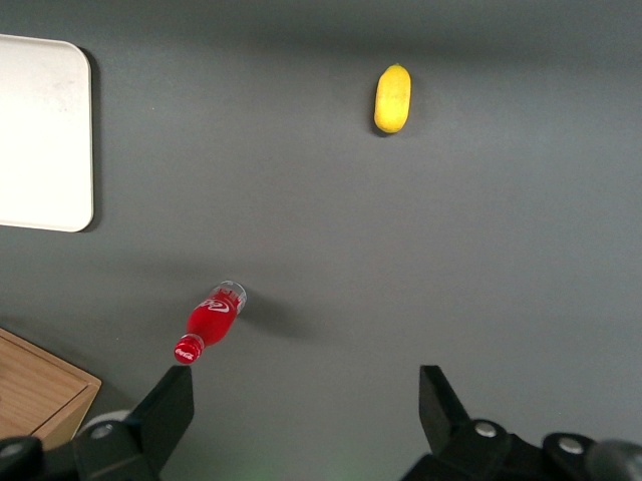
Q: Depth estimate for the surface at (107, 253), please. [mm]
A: 598mm.
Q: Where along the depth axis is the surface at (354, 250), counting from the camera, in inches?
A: 23.6in.
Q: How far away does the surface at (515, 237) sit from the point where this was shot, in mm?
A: 597mm.
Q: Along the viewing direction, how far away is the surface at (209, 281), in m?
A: 0.608m.
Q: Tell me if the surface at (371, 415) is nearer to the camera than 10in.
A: No.
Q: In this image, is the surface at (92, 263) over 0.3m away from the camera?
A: Yes.
